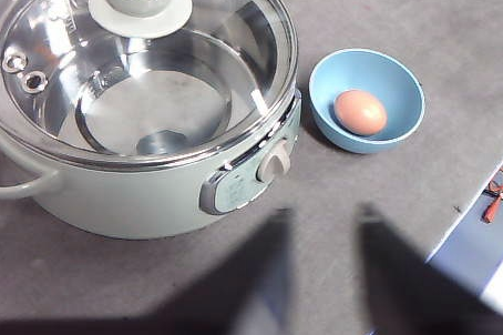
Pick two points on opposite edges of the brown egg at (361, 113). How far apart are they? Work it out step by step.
Real size ≈ 5.4 cm
Opposite edges: (344, 92), (376, 133)
Size in pixels = √((376 - 344)² + (133 - 92)²) = 52 px
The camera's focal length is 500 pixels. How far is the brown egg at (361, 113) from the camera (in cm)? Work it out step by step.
Depth = focal length × real size / size in pixels = 500 × 5.4 / 52 = 51.9 cm
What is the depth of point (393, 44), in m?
0.62
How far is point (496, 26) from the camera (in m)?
0.67
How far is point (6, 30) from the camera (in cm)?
37.5
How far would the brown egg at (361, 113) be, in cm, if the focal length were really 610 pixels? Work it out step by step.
Depth = focal length × real size / size in pixels = 610 × 5.4 / 52 = 63.3 cm
